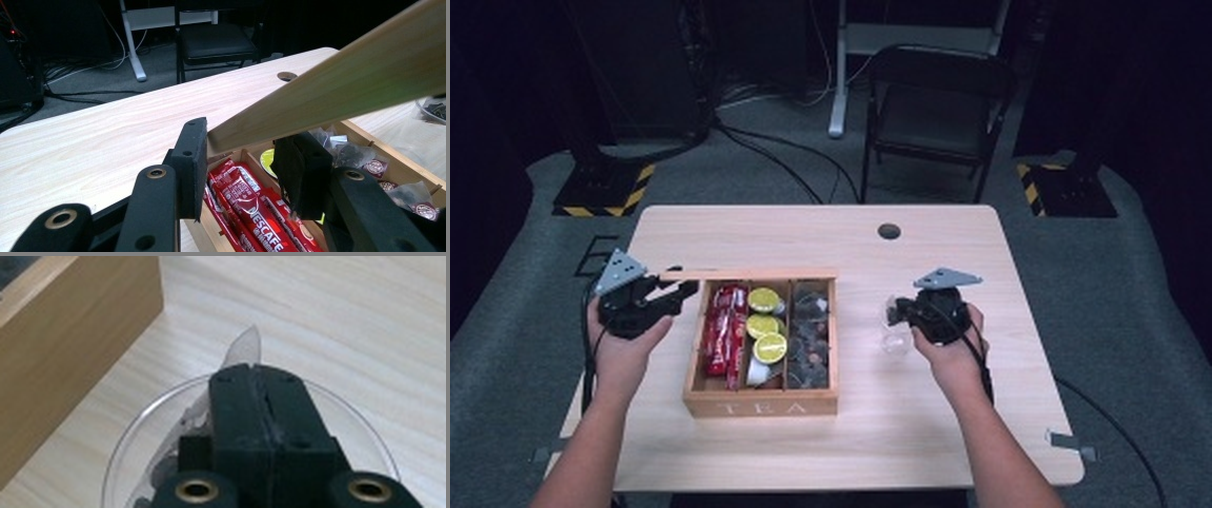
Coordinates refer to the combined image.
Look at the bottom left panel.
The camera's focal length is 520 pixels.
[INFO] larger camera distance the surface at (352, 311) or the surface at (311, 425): surface at (352, 311)
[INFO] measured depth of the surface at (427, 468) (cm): 23.0
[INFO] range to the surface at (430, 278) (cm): 29.7
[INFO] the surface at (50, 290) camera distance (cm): 19.1
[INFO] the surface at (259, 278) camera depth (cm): 29.5
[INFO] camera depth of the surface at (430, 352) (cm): 26.6
